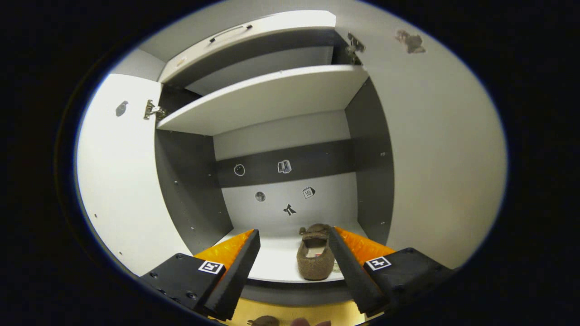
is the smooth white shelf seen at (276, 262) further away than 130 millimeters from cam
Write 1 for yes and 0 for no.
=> 1
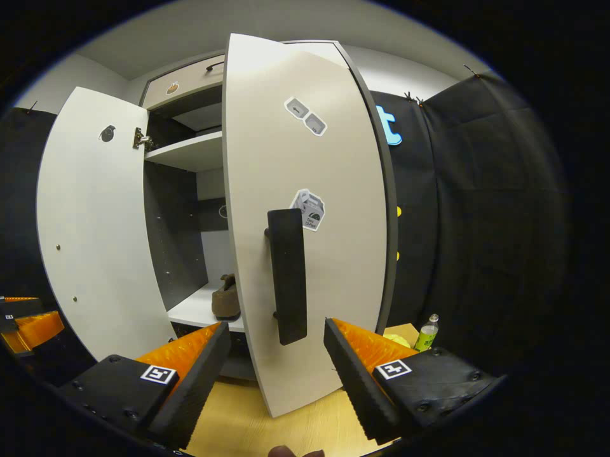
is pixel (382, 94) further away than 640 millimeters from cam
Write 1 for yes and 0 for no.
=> 1
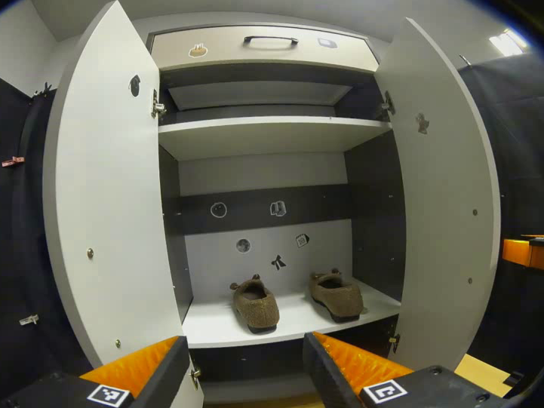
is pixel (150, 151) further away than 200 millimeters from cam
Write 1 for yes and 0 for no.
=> 1
